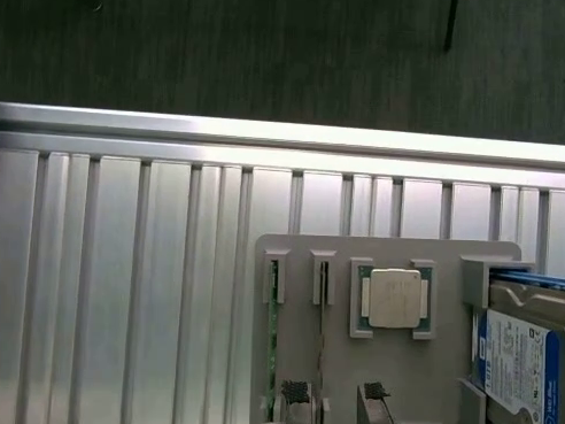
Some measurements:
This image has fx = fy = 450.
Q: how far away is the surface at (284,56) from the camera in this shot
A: 122.5 cm
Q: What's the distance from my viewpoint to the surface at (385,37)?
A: 122.8 cm
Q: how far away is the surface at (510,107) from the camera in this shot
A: 120.5 cm
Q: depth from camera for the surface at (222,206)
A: 36.0 cm
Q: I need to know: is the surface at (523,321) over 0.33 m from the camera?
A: no
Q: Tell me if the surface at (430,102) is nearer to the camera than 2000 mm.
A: yes
